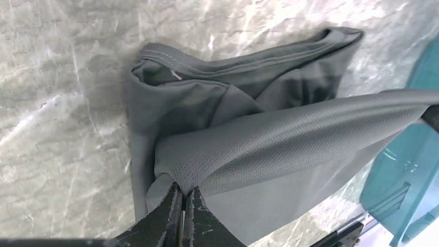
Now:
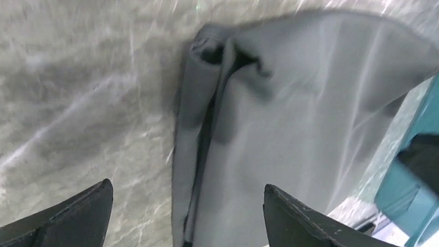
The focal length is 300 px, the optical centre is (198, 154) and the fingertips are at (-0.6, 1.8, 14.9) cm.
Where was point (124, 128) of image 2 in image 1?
[76, 141]
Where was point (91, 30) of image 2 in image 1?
[32, 54]
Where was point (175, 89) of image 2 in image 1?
[125, 103]
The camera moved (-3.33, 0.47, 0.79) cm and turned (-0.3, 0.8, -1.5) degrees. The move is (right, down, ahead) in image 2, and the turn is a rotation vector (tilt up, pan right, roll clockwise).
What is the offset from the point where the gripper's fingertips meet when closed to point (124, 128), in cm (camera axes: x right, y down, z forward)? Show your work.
Same point in image 1: (76, 141)
Lens distortion: small
Corrected for the turn = (76, 141) rotated by (0.3, -0.8, 1.5) degrees = (71, 136)
Disparity in x = 71 − 124 = -53 px
Pixels from centre = 71 − 198 = -127 px
Depth = (focal length × move right − pixels from centre × move ahead) ÷ disparity = (300 × (-3.33) − (-127) × 0.79) ÷ (-53) = (-999 − (-100.33)) ÷ (-53) = -898.67 ÷ (-53) = 17.0 cm
Right of the camera = (x − centre x) × depth ÷ focal length = (124 − 198) × 17.0 ÷ 300 = -4.2 cm
Down from the camera = (y − centre y) × depth ÷ focal length = (128 − 154) × 17.0 ÷ 300 = -1.5 cm
Offset = (right, down, depth) − fingertips = (-4.2, -1.5, 17.0) − (-0.6, 1.8, 14.9) = (-3.6, -3.3, 2.1) cm
Between the fingers? no
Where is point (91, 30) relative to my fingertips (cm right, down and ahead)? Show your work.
Same point in image 1: (32, 54)
Lens distortion: small
Corrected for the turn = (32, 54) rotated by (0.3, -0.8, 1.5) degrees = (29, 47)
Disparity in x = 29 − 91 = -62 px
Pixels from centre = 29 − 198 = -169 px
Depth = (focal length × move right − pixels from centre × move ahead) ÷ disparity = (300 × (-3.33) − (-169) × 0.79) ÷ (-62) = (-999 − (-133.51)) ÷ (-62) = -865.49 ÷ (-62) = 14.0 cm
Right of the camera = (x − centre x) × depth ÷ focal length = (91 − 198) × 14.0 ÷ 300 = -5.0 cm
Down from the camera = (y − centre y) × depth ÷ focal length = (30 − 154) × 14.0 ÷ 300 = -5.8 cm
Offset = (right, down, depth) − fingertips = (-5.0, -5.8, 14.0) − (-0.6, 1.8, 14.9) = (-4.4, -7.6, -0.9) cm
Between the fingers? no
